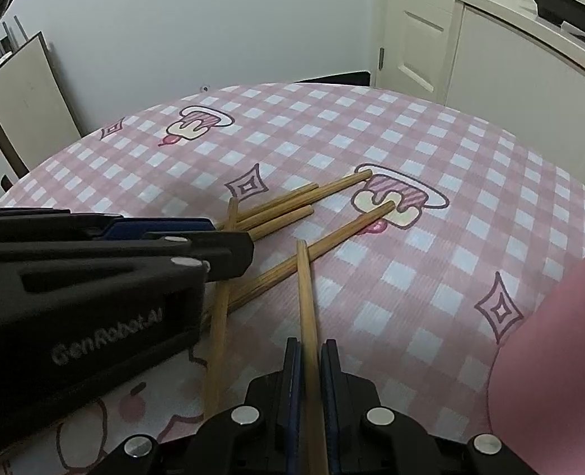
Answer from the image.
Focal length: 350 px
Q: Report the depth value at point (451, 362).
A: About 0.118 m from the camera.
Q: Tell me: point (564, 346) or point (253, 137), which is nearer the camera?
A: Point (564, 346) is in front.
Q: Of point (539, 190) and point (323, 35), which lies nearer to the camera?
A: Pretty sure it's point (539, 190).
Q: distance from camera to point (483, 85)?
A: The camera is 0.370 m from point (483, 85).
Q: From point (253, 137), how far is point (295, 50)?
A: It comes to 1.387 m.
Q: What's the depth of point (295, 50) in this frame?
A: Roughly 1.374 m from the viewpoint.
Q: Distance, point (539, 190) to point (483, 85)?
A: 0.275 m
